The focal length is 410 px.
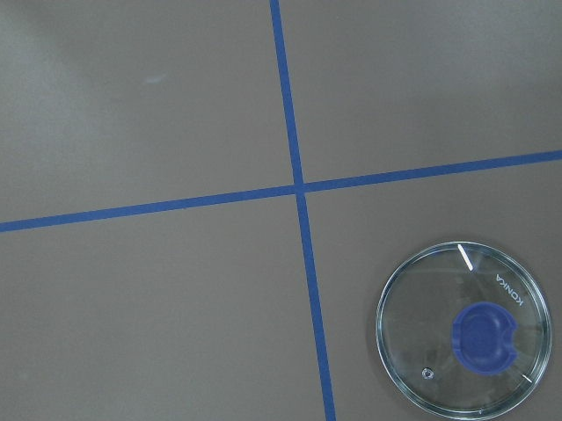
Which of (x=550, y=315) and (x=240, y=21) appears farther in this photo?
(x=240, y=21)

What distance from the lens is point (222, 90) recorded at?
45.5cm

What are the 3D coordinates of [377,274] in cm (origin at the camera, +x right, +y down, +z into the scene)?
(10.2, 6.8, 42.9)

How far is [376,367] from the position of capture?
41.8 centimetres

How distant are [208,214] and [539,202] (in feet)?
1.157

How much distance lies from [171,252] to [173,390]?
14.2 centimetres

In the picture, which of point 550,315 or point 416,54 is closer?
point 550,315

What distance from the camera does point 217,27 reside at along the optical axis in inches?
18.22

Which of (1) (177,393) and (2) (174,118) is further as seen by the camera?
(2) (174,118)

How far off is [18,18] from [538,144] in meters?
0.603

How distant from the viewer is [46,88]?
1.507ft

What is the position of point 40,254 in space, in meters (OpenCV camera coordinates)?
(-0.260, 0.047, 0.438)

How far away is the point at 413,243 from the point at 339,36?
0.801 feet

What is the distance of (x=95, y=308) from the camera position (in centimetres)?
43.1

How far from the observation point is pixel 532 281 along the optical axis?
1.357ft

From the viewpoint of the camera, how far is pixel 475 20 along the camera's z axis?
1.499 ft

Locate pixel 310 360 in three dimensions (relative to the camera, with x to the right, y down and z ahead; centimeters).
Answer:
(3.0, 15.5, 42.0)

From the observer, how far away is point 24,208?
17.49 inches

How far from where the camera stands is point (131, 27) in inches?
18.32

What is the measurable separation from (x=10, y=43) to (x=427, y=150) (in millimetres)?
488

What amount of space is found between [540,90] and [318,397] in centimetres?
40.7
